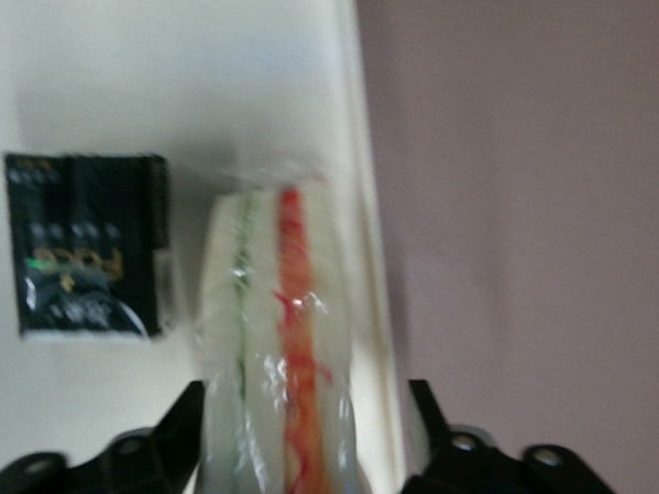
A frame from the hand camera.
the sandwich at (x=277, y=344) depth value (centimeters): 13
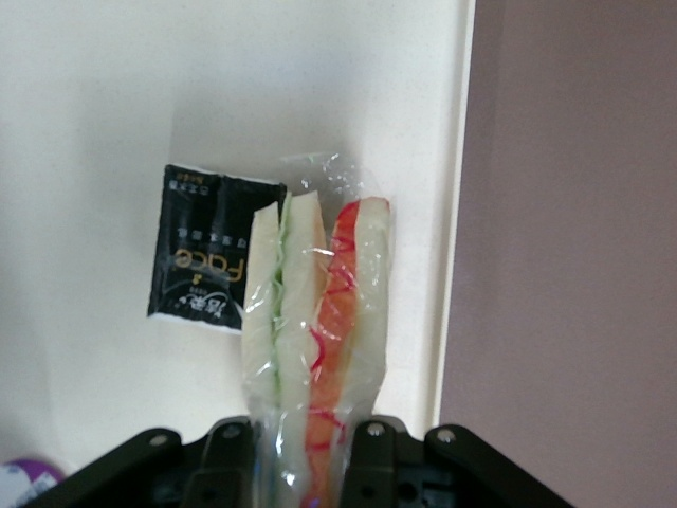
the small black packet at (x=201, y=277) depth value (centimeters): 19
